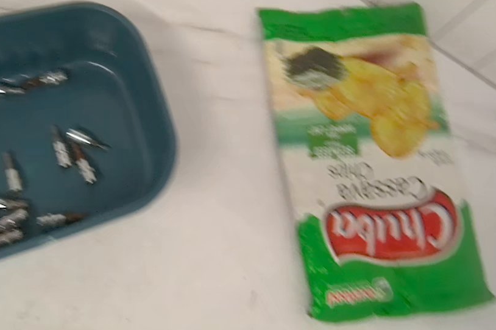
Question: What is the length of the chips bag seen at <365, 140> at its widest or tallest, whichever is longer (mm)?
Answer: 286 mm

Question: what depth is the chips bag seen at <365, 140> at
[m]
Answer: 0.391 m

